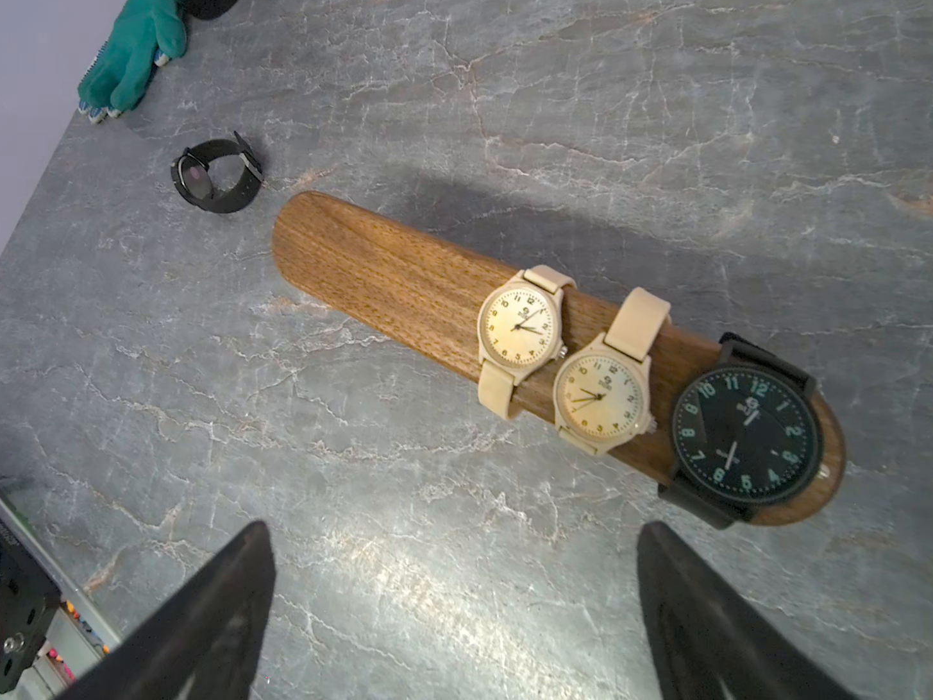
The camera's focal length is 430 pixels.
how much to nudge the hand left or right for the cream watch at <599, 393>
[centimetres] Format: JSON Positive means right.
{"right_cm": 5.0}

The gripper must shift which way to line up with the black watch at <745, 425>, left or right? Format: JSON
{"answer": "right"}

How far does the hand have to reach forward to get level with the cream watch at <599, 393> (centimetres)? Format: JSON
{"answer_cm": 5.8}

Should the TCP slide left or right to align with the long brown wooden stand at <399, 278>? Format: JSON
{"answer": "left"}

